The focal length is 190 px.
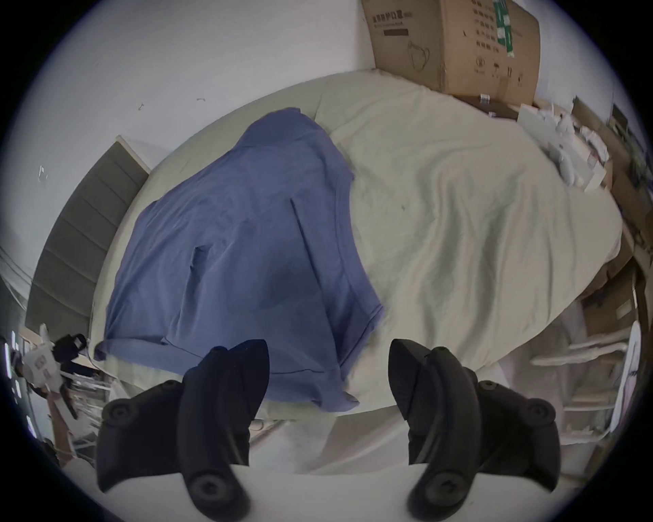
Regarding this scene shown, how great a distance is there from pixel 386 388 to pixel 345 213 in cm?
18.2

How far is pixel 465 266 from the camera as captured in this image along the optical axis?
0.161 m

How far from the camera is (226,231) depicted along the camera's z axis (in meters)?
0.258

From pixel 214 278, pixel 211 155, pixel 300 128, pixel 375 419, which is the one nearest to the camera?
pixel 375 419

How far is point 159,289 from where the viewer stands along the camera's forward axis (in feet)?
0.824

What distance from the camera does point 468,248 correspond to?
16.8 centimetres

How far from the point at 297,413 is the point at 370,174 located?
0.967 ft

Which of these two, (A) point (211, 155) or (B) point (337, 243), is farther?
(A) point (211, 155)

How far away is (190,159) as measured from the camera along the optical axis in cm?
51.6

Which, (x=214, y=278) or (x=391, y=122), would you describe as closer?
(x=214, y=278)

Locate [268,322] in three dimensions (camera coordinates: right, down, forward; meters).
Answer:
(-0.057, 0.061, 0.179)

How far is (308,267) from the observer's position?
19.3cm

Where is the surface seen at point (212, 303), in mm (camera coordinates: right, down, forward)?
(-136, 51, 202)

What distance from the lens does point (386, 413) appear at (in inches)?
5.21

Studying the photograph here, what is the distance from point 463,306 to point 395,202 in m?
0.138

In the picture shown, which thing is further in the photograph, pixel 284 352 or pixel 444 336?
pixel 284 352

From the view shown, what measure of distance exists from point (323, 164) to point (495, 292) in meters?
0.270

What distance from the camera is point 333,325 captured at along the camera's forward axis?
16.7cm

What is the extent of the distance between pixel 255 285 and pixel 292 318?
2.27 inches

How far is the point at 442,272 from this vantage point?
164 millimetres

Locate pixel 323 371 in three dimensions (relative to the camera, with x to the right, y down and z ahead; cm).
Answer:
(-0.3, 9.5, 14.9)

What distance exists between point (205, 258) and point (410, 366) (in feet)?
0.889

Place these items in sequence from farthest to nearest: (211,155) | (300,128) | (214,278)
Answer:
1. (211,155)
2. (300,128)
3. (214,278)
